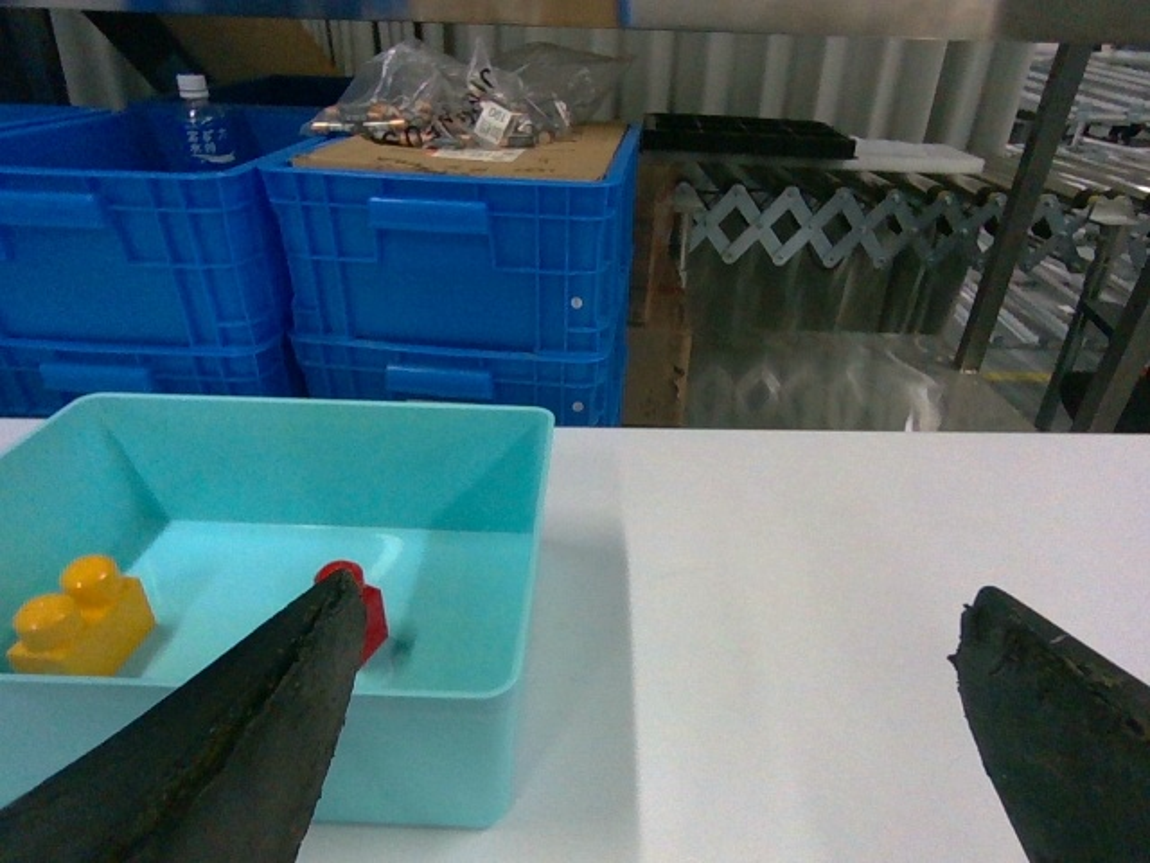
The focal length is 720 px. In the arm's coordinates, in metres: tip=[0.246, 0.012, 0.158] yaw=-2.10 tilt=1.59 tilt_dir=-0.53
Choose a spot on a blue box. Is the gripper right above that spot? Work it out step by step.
Blue box: pixel (469, 739)
Going straight down, the gripper lands: below the image
Offset right in the image ≈ -0.054 m
Offset up in the image ≈ 0.117 m
Image right, in the arm's axes = (cos(yaw), sin(yaw)) = (cos(-2.10), sin(-2.10)) = (-0.505, -0.863)
Image up, in the arm's axes = (-sin(yaw), cos(yaw)) = (0.863, -0.505)
Move = offset right × image right + offset up × image up = -0.054 × (-0.505, -0.863) + 0.117 × (0.863, -0.505) = (0.128, -0.012) m
Target = tip + move = (0.246, 0.012) + (0.128, -0.012) = (0.374, 0.000) m
Distance to move = √(0.128² + (-0.012)²) = 0.129 m
Lined up (within 0.02 m)? 0.129 ≥ 0.02, so no
